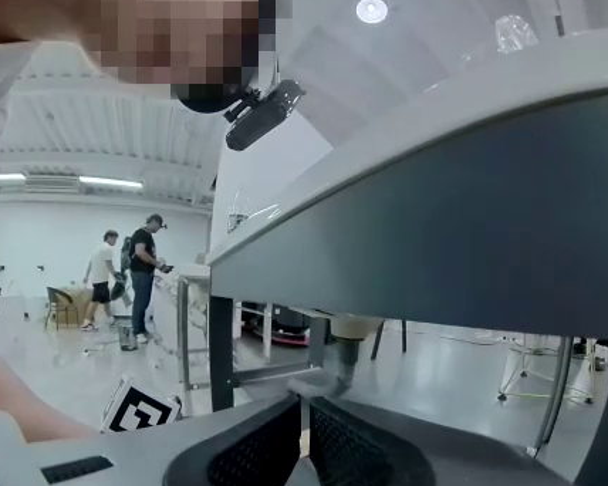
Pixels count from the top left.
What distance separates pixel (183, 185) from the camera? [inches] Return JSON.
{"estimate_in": 159.7}
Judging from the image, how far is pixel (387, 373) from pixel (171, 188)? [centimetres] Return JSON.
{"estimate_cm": 486.2}
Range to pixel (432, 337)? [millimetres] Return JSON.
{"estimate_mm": 1637}
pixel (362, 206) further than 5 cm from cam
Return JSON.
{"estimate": true}
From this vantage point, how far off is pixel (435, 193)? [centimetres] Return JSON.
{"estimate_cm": 8.7}
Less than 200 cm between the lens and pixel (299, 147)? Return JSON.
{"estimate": false}
